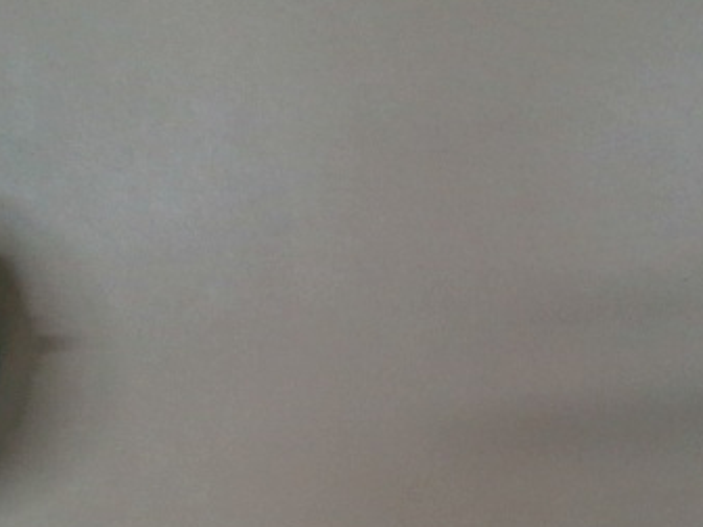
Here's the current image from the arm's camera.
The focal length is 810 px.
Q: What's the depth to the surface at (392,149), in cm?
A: 58.3 centimetres.
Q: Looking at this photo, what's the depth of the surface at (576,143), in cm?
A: 57.9 centimetres.
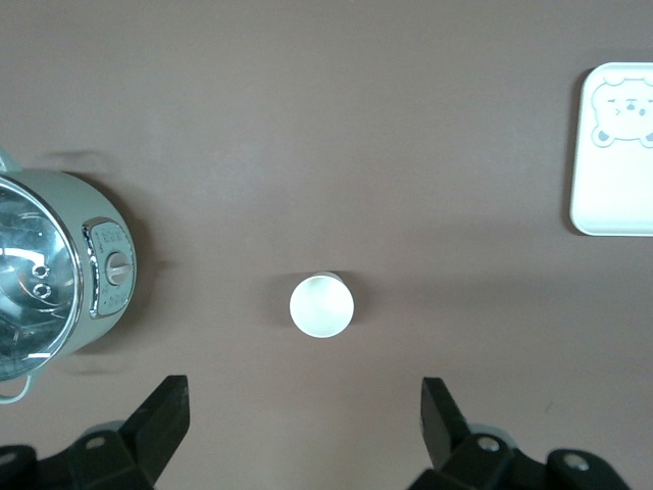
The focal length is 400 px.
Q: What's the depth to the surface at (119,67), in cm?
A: 52.7 centimetres.
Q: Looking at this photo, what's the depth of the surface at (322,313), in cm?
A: 49.3 centimetres.
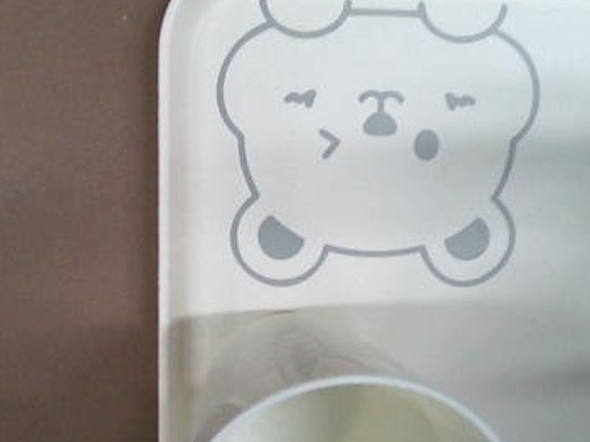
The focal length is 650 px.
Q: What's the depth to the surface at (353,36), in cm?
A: 21.1 centimetres.
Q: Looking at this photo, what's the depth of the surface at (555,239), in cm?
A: 22.6 centimetres.
